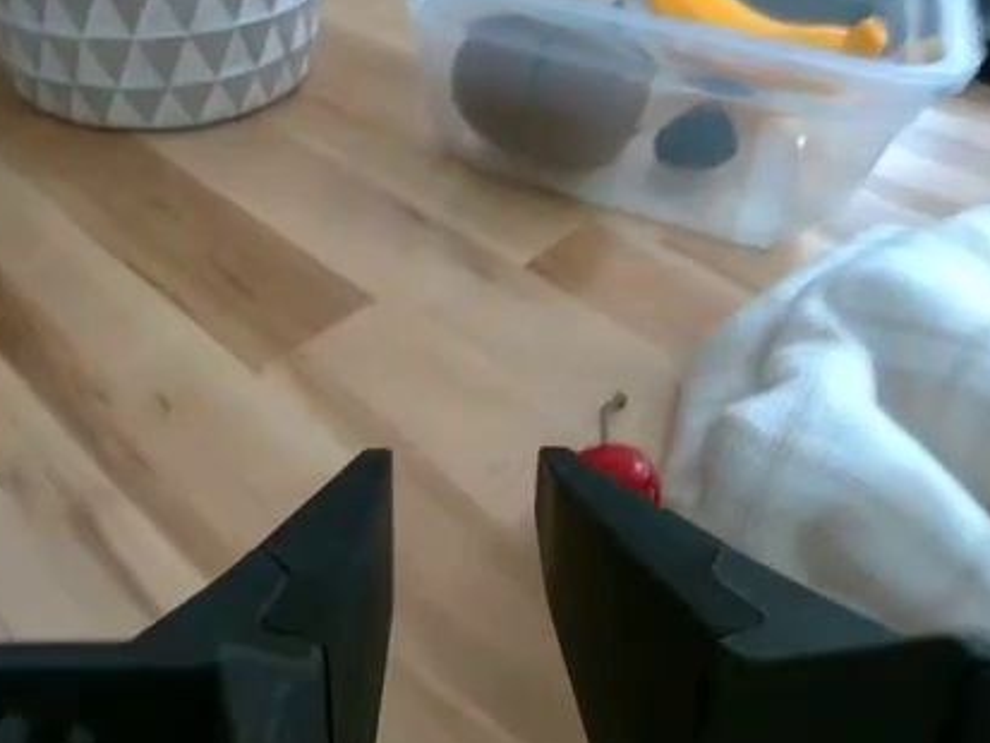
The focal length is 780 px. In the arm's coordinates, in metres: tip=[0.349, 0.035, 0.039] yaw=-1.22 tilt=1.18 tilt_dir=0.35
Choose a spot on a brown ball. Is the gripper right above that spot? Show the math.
Brown ball: at (552, 89)
Going straight down, the gripper lands at: (452, 657)
Offset right in the image ≈ 0.035 m
Offset up in the image ≈ 0.159 m
Image right, in the arm's axes = (cos(yaw), sin(yaw)) = (cos(-1.22), sin(-1.22)) = (0.344, -0.939)
Image up, in the arm's axes = (-sin(yaw), cos(yaw)) = (0.939, 0.344)
Move = offset right * image right + offset up * image up = 0.035 * (0.344, -0.939) + 0.159 * (0.939, 0.344) = (0.161, 0.022) m
Target = tip + move = (0.349, 0.035) + (0.161, 0.022) = (0.510, 0.057) m
Length of the move = sqrt(0.161^2 + 0.022^2) = 0.162 m
Lined up (within 0.02 m)? 0.162 >= 0.02, so no
